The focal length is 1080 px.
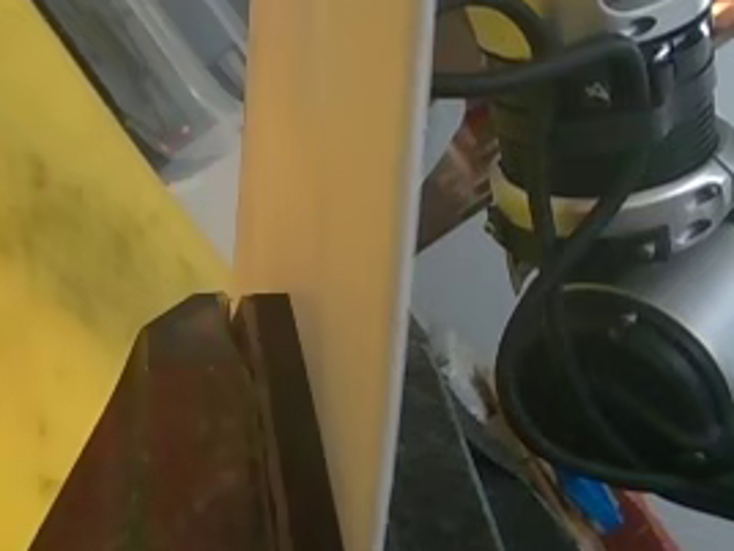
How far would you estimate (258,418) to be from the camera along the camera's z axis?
71 millimetres

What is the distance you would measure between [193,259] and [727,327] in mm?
206

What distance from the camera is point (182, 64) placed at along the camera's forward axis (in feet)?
1.506

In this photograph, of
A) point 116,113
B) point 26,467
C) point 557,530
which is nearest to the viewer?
point 557,530

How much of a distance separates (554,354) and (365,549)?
0.869 ft

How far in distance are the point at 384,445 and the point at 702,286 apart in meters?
0.266

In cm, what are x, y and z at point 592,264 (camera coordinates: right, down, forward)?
(6.1, -0.3, 31.4)

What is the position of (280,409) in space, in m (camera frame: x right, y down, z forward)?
(-0.006, 0.009, 0.070)

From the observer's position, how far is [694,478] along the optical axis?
317 millimetres

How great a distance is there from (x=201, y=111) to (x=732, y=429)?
255 millimetres

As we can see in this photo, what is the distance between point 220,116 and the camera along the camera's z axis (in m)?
0.475

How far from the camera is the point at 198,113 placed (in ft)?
1.537

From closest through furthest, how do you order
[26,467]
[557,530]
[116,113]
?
[557,530]
[26,467]
[116,113]

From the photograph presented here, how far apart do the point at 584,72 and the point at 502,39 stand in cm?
2.2

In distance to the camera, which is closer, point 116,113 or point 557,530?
point 557,530

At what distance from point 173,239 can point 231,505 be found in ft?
1.220

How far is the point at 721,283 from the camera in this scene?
315mm

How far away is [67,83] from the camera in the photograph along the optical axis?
431 mm

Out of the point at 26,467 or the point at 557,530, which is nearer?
the point at 557,530

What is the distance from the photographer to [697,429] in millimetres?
310

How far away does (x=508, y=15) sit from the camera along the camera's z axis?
0.900 feet

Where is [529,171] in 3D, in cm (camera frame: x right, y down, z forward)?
(4.3, -2.8, 30.5)
